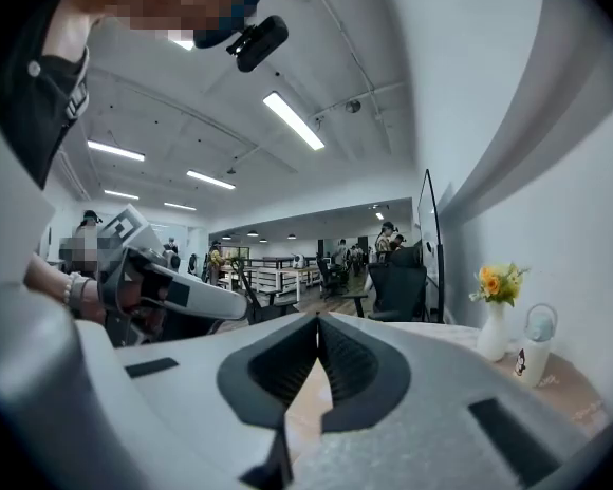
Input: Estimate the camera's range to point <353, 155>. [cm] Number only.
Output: 280.9
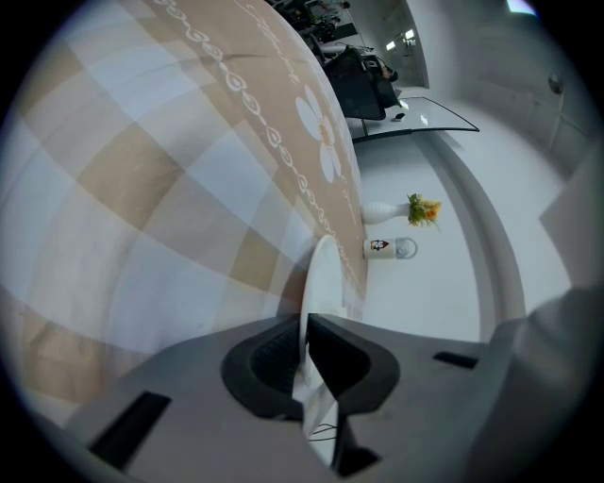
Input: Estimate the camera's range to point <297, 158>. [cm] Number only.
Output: 12.9
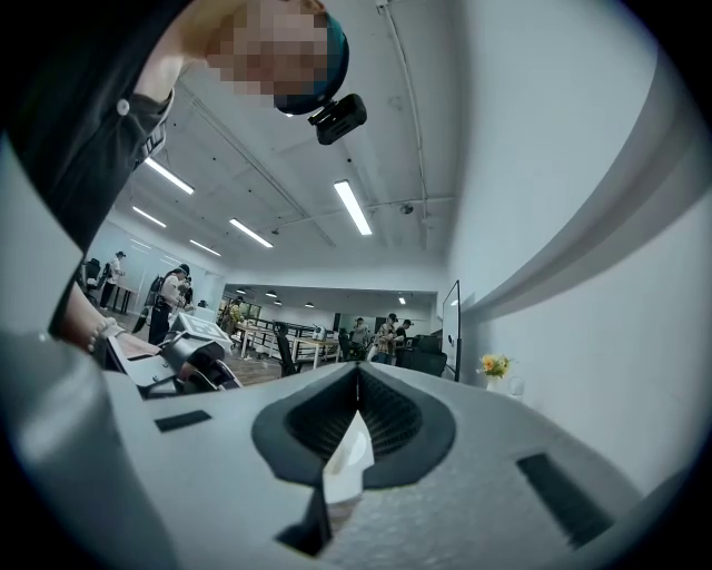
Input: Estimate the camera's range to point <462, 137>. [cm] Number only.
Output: 126.3
